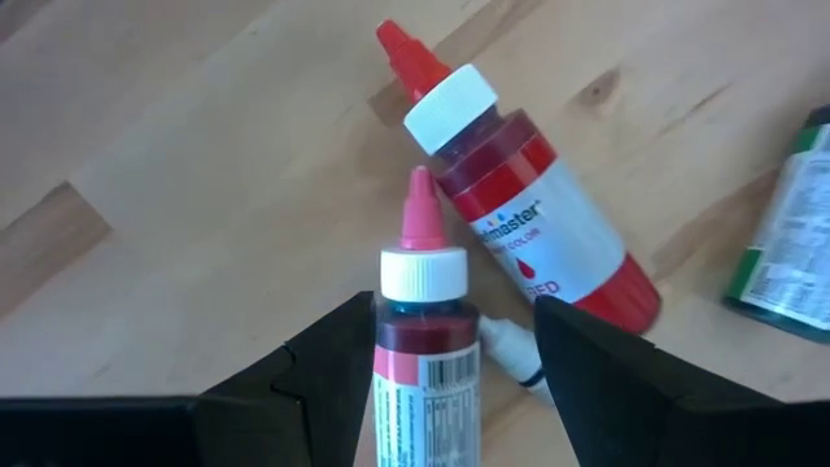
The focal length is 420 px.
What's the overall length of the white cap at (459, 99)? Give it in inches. At its longest, the white cap at (459, 99) measures roughly 1.0 inches.
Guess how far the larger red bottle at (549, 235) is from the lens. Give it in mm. The estimated depth of the larger red bottle at (549, 235) from the camera is 119 millimeters.
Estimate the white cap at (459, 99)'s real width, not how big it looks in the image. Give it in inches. Measured across, the white cap at (459, 99) comes to 0.5 inches.
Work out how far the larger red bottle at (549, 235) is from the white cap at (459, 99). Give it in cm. The straight-line distance between the larger red bottle at (549, 235) and the white cap at (459, 99) is 4.6 centimeters.
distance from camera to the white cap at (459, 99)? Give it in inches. The distance from the camera to the white cap at (459, 99) is 4.6 inches.
